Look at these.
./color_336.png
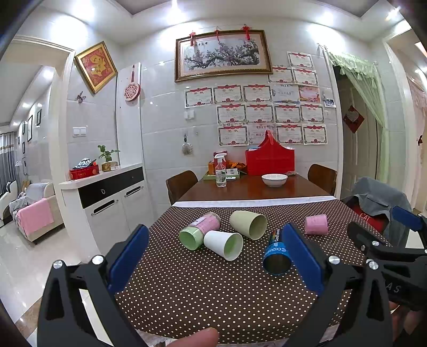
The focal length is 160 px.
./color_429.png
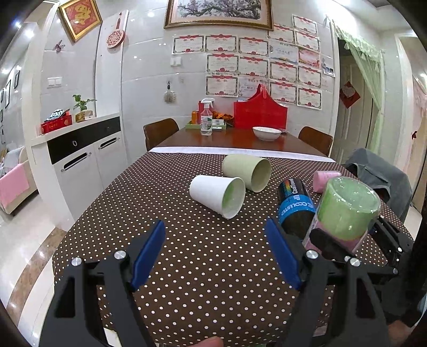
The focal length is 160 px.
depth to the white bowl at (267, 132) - 82 cm
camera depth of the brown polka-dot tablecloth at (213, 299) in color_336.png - 26 cm
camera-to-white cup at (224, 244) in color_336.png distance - 36 cm
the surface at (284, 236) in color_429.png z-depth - 9 cm
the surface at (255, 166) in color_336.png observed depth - 134 cm
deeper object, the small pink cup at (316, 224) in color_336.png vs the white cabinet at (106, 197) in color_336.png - The white cabinet
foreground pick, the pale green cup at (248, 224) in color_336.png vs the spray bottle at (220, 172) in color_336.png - The pale green cup
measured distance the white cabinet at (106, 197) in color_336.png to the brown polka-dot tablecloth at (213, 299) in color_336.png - 121 cm
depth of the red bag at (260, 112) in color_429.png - 113 cm
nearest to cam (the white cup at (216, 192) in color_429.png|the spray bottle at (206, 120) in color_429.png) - The white cup
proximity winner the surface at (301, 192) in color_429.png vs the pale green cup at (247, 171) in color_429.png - The surface at (301, 192) in color_429.png
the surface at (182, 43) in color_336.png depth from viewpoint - 131 cm
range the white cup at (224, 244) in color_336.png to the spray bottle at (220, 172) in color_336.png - 72 cm
